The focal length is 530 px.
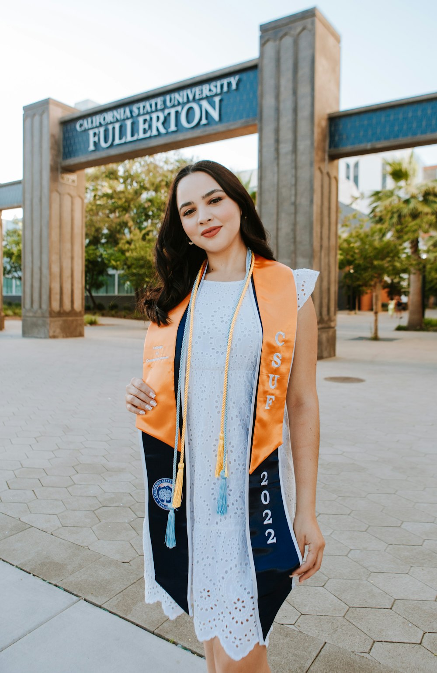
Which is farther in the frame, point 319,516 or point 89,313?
point 89,313

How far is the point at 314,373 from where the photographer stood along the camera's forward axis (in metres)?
1.48

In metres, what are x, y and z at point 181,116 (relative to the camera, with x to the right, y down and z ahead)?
(-0.84, -4.97, 11.96)

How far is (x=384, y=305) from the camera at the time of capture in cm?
4562

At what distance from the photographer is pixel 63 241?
15.1 metres

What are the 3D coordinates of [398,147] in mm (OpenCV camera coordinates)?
(3347, -3509, 9805)

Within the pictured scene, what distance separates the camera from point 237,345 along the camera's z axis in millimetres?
1404

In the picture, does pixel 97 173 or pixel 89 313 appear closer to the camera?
pixel 97 173

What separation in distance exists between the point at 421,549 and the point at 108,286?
32.8 m

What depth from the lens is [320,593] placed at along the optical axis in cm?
251

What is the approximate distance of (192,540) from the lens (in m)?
1.48

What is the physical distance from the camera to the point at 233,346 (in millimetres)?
1411

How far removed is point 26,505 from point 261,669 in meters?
2.55

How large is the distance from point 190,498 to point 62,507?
2318 millimetres

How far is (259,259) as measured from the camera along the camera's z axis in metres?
1.58

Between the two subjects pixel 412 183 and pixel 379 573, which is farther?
pixel 412 183

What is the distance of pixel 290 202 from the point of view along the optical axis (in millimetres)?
10258

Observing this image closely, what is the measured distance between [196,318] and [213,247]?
0.71ft

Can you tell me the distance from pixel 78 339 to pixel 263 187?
7559 millimetres

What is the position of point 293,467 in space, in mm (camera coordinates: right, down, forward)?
(213, 371, 1491)

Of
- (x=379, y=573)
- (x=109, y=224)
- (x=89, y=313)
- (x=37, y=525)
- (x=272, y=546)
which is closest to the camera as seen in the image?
(x=272, y=546)

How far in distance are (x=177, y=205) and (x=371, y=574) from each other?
2118mm

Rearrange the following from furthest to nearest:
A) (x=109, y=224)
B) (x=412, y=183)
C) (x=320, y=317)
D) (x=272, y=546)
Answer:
(x=109, y=224)
(x=412, y=183)
(x=320, y=317)
(x=272, y=546)
